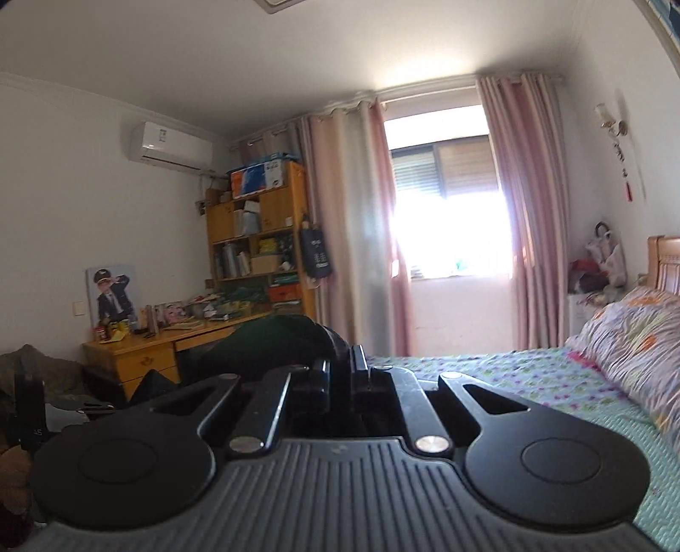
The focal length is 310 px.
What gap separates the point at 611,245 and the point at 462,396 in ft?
8.113

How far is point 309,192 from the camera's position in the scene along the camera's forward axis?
266.4 cm

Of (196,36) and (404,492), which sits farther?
(196,36)

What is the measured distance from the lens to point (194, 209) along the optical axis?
2656 mm

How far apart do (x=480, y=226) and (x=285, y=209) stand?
159.0 centimetres

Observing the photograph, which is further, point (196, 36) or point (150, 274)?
point (150, 274)

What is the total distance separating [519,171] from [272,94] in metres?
2.090

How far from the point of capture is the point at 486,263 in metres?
2.353

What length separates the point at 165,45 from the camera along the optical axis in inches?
55.51

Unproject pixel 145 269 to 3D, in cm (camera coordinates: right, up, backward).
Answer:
(-149.7, 6.1, -210.7)

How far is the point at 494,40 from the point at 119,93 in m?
2.841

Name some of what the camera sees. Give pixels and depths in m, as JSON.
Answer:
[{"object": "curtains", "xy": [344, 221], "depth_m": 2.555}]

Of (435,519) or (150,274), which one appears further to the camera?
(150,274)

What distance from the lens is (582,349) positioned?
3.708ft

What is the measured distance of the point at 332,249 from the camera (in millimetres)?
2616

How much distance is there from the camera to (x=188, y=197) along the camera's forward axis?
2.574 m

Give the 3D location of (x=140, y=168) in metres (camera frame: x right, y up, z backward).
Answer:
(-1.608, 0.873, -2.079)

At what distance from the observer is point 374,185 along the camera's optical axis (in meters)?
2.485
